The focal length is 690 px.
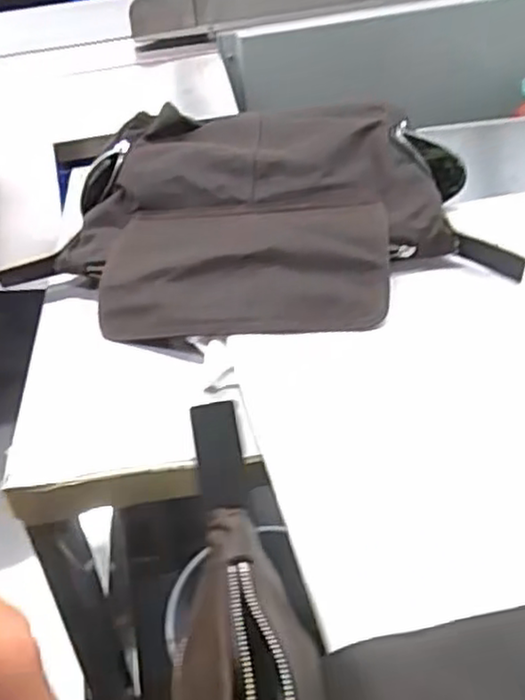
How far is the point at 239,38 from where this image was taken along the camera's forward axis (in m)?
1.003

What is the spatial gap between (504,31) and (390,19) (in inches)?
7.32

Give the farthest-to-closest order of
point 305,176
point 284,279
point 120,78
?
point 120,78 > point 305,176 > point 284,279

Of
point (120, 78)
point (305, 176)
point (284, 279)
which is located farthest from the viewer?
point (120, 78)

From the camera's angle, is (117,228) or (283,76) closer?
(117,228)

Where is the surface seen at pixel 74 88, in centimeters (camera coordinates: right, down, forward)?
(-28.1, -39.1, 99.3)

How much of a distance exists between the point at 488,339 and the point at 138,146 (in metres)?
0.357

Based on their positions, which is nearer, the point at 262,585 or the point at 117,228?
the point at 262,585

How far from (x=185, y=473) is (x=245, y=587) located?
14.3 cm

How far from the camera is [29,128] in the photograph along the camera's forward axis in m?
1.024

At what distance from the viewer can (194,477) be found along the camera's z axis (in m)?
0.436

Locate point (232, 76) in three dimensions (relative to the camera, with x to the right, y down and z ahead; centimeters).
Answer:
(-4.7, -43.3, 106.1)

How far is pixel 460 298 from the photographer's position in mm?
544

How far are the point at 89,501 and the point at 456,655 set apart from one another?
238mm

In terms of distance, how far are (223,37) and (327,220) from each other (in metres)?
0.610

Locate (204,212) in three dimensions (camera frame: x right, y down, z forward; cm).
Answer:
(-5.0, -11.9, 58.5)

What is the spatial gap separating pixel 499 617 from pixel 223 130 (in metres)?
0.511

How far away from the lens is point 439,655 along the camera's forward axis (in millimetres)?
294

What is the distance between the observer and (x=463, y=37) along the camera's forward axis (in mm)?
1066

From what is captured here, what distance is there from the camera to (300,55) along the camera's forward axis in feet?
3.432

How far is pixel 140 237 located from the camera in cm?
56.1

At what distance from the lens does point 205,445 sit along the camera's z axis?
42.3 centimetres
